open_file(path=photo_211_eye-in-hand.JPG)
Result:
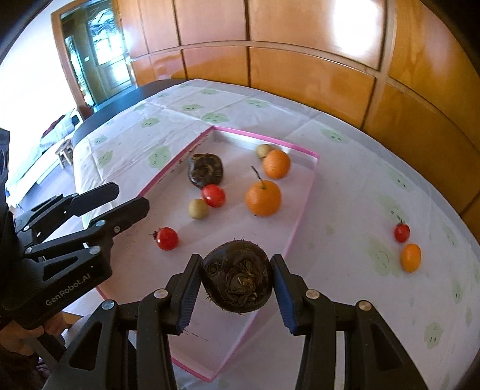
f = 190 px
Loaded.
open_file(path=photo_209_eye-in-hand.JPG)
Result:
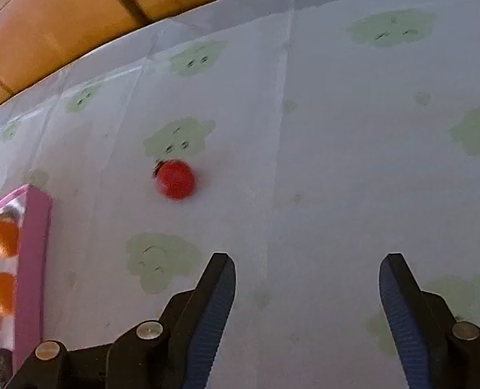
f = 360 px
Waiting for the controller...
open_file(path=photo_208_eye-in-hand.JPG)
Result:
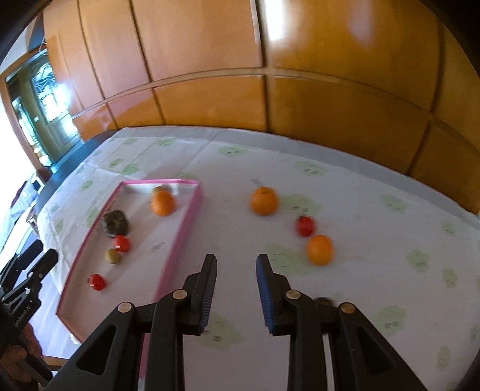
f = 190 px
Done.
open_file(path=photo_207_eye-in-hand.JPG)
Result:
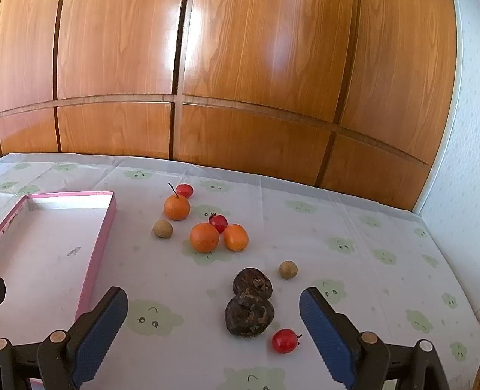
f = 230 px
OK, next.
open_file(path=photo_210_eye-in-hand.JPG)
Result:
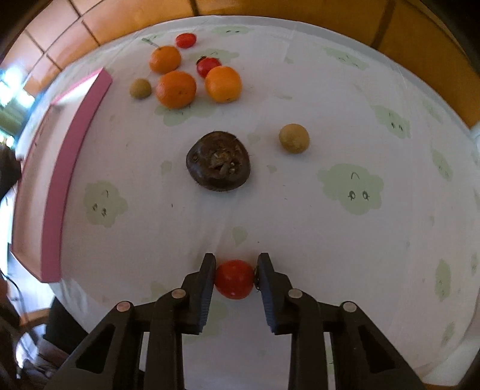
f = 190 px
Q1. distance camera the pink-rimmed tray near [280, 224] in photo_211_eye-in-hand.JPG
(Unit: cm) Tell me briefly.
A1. Estimated at 21.0 cm.

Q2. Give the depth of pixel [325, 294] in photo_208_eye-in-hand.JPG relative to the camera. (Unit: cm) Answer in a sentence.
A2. It's 18.8 cm away.

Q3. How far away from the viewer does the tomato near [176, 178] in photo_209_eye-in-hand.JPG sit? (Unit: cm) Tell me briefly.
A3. 24.1 cm or so.

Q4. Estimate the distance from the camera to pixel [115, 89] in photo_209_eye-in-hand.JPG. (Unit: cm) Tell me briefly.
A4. About 36.3 cm.

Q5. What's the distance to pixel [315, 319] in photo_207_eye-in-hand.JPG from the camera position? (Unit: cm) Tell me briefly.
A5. 8.7 cm from the camera.

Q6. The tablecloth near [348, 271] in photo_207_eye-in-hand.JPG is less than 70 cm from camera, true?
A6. Yes

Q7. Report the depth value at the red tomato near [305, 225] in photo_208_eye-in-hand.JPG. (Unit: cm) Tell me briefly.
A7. Close to 23.2 cm.

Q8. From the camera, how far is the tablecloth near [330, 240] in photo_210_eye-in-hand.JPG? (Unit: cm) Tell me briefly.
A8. Around 10.8 cm.

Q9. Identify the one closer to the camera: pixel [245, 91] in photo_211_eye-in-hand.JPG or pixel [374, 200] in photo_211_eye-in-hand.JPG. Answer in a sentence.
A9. Pixel [374, 200] in photo_211_eye-in-hand.JPG is closest.

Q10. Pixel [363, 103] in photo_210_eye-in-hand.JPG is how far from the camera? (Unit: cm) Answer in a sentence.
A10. The depth is 13.2 cm.

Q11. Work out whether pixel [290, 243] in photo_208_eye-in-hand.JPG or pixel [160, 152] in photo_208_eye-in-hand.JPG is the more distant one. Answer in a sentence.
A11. That would be pixel [160, 152] in photo_208_eye-in-hand.JPG.

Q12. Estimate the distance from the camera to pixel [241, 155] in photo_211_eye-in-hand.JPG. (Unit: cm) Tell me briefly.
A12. 28.2 cm from the camera.

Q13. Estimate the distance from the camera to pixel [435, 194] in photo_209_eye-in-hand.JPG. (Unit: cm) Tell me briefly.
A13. 17.2 cm or so.

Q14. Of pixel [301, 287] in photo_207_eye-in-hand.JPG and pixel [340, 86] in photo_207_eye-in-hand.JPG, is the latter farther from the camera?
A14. Yes

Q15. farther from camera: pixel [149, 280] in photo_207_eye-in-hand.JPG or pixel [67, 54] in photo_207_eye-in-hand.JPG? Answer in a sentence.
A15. That's pixel [67, 54] in photo_207_eye-in-hand.JPG.

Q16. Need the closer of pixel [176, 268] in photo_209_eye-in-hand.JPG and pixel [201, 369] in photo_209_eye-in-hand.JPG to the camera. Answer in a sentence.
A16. The nearer one is pixel [201, 369] in photo_209_eye-in-hand.JPG.

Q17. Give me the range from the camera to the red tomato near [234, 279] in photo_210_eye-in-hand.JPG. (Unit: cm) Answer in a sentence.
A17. That's 9.7 cm.

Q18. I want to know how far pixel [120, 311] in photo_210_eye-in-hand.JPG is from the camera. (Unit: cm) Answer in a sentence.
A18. It's roughly 5.8 cm from the lens.

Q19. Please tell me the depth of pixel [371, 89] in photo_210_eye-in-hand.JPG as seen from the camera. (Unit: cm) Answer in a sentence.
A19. Pixel [371, 89] in photo_210_eye-in-hand.JPG sits about 13.7 cm away.

